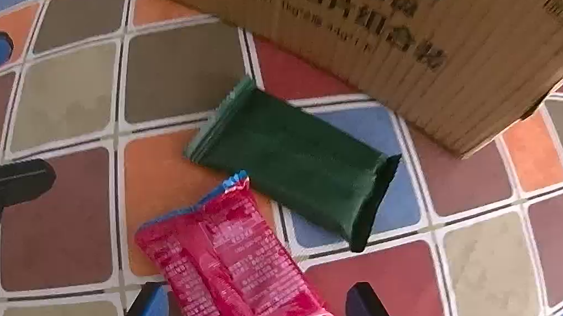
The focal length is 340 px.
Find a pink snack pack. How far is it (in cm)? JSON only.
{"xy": [235, 284], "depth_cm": 12.7}
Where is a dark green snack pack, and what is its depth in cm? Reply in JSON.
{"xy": [296, 161], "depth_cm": 14.8}
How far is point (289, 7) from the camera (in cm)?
15.0
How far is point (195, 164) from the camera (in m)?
0.159
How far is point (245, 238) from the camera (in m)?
0.133
